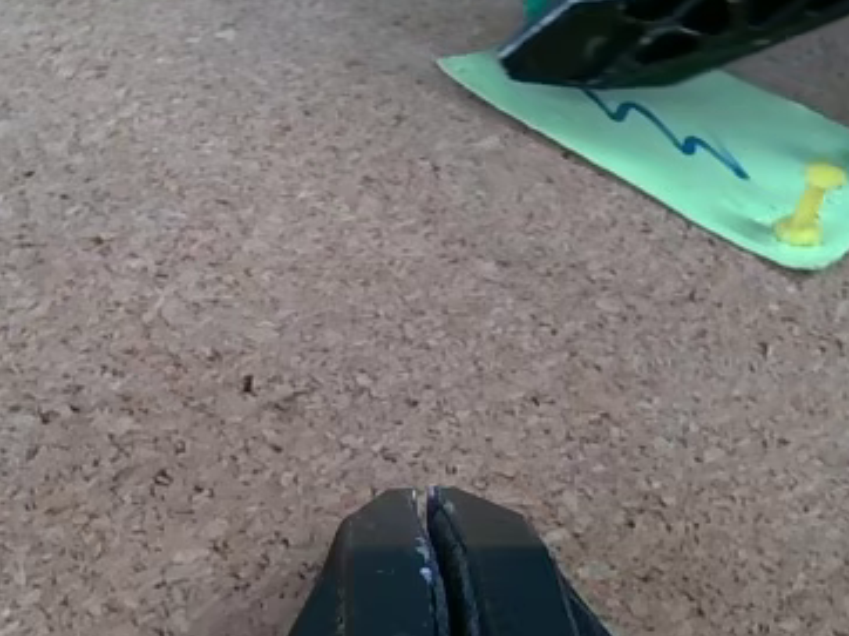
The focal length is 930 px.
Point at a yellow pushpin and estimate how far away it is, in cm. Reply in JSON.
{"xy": [800, 226], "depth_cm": 15.5}
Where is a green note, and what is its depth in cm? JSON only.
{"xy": [765, 132], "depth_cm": 17.5}
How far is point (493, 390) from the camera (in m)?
0.13
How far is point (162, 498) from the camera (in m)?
0.11
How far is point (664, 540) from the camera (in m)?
0.11
